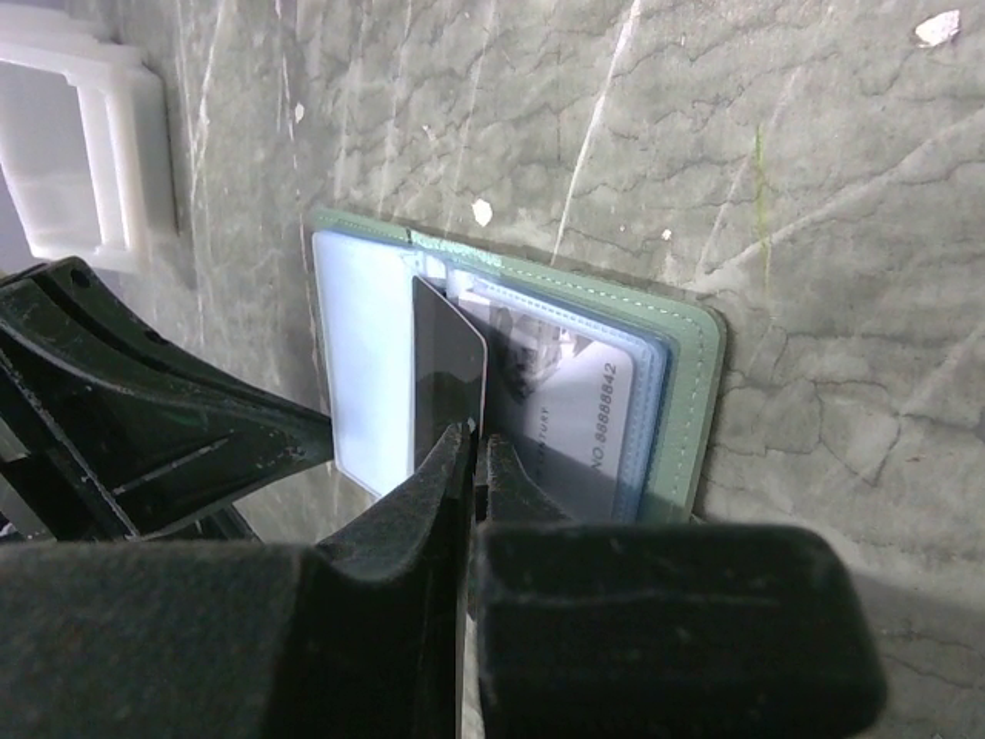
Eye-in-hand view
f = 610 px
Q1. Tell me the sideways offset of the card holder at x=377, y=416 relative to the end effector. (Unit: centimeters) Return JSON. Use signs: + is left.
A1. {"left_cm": 4.0}

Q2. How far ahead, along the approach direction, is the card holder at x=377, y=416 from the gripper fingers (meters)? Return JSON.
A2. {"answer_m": 0.035}

